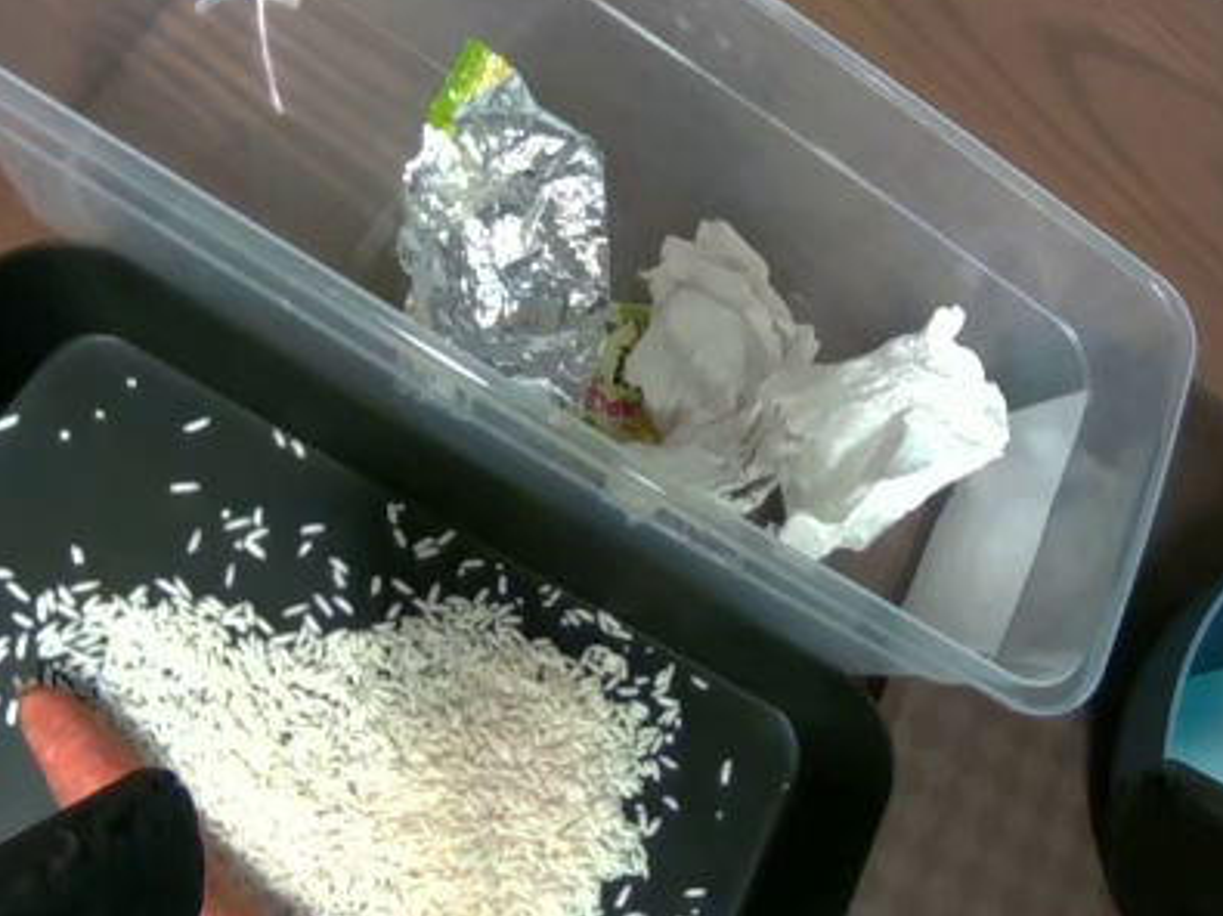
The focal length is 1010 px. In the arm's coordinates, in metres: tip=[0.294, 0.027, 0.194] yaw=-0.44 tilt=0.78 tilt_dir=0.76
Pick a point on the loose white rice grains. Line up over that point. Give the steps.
Loose white rice grains: at (425, 772)
Going straight down, the gripper lands at: (398, 758)
Offset right in the image ≈ 0.008 m
Offset up in the image ≈ -0.003 m
Image right, in the arm's axes = (cos(yaw), sin(yaw)) = (cos(-0.44), sin(-0.44)) = (0.905, -0.426)
Image up, in the arm's axes = (-sin(yaw), cos(yaw)) = (0.426, 0.905)
Move = offset right · image right + offset up · image up = 0.008 · (0.905, -0.426) + (-0.003) · (0.426, 0.905) = (0.006, -0.006) m
New position = tip + move = (0.294, 0.027) + (0.006, -0.006) = (0.300, 0.021) m
Length of the move = √(0.006² + (-0.006)²) = 0.008 m
Lined up to begin with (within 0.02 m)? 0.008 < 0.02, so yes
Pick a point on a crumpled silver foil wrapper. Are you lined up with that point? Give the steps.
Crumpled silver foil wrapper: at (503, 230)
Going straight down, the gripper lands at: (398, 758)
Offset right in the image ≈ 0.015 m
Offset up in the image ≈ 0.146 m
Image right, in the arm's axes = (cos(yaw), sin(yaw)) = (cos(-0.44), sin(-0.44)) = (0.905, -0.426)
Image up, in the arm's axes = (-sin(yaw), cos(yaw)) = (0.426, 0.905)
Move = offset right · image right + offset up · image up = 0.015 · (0.905, -0.426) + 0.146 · (0.426, 0.905) = (0.076, 0.126) m
New position = tip + move = (0.294, 0.027) + (0.076, 0.126) = (0.370, 0.153) m
Length of the move = √(0.076² + 0.126²) = 0.147 m
Lined up (within 0.02 m)? 0.147 ≥ 0.02, so no
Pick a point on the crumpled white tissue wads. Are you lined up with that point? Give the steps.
Crumpled white tissue wads: at (828, 397)
Going straight down, the gripper lands at: (398, 758)
Offset right in the image ≈ 0.105 m
Offset up in the image ≈ 0.100 m
Image right, in the arm's axes = (cos(yaw), sin(yaw)) = (cos(-0.44), sin(-0.44)) = (0.905, -0.426)
Image up, in the arm's axes = (-sin(yaw), cos(yaw)) = (0.426, 0.905)
Move = offset right · image right + offset up · image up = 0.105 · (0.905, -0.426) + 0.100 · (0.426, 0.905) = (0.138, 0.046) m
New position = tip + move = (0.294, 0.027) + (0.138, 0.046) = (0.432, 0.073) m
Length of the move = √(0.138² + 0.046²) = 0.145 m
Lined up (within 0.02 m)? 0.145 ≥ 0.02, so no
